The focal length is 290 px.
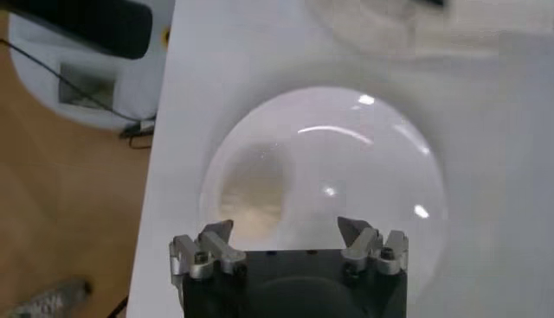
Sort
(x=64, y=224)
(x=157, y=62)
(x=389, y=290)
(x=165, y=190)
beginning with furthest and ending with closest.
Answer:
(x=64, y=224) > (x=157, y=62) > (x=165, y=190) > (x=389, y=290)

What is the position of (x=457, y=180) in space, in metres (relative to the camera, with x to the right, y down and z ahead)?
(0.250, 0.023, 0.396)

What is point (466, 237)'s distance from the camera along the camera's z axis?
1.299 ft

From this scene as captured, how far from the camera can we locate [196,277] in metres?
0.147

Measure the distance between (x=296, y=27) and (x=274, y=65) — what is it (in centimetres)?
6.1

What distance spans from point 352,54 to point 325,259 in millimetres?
316

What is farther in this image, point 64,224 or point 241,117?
point 64,224

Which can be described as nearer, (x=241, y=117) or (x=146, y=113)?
(x=241, y=117)

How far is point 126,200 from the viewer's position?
1.102m

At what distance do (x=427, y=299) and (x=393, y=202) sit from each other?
145 mm

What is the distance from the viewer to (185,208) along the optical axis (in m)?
0.375

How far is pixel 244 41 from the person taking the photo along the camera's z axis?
0.382 m

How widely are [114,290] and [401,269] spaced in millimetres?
1256

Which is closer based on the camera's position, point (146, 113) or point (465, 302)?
point (465, 302)

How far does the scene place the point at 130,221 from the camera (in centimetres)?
110.3

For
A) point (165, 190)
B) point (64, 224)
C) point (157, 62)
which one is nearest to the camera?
point (165, 190)

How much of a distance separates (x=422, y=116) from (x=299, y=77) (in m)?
0.179

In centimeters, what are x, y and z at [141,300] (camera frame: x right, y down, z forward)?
(-17.9, 17.8, 36.8)

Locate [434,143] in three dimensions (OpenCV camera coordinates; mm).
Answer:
(216, -29, 395)

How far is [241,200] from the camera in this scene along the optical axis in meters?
0.372

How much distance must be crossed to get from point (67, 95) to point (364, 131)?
36.55 inches

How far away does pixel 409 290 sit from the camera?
14.93 inches

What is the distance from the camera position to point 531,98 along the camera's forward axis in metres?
0.402
